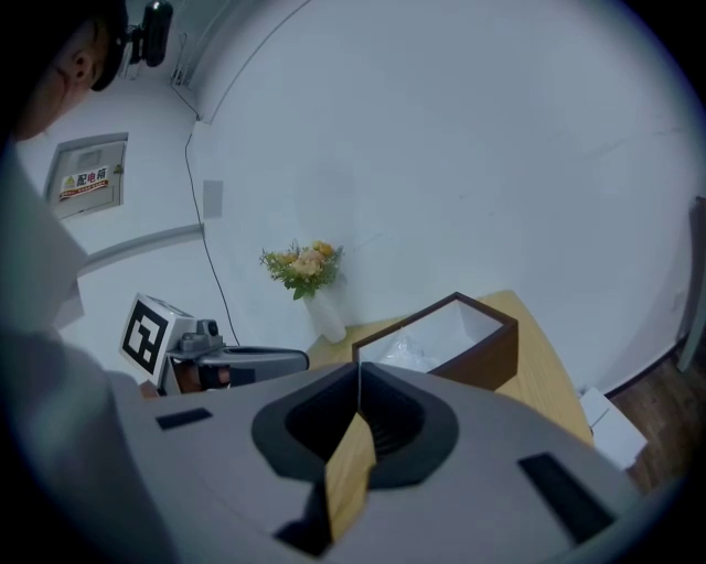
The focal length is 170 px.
the box at pixel (484,354) z distance from camera (mm): 139
the point at (478,252) z distance from camera (mm): 316
the point at (334,165) z distance from camera (mm): 401
the point at (428,132) z distance from camera (mm): 276
the point at (340,240) z distance from camera (mm): 468
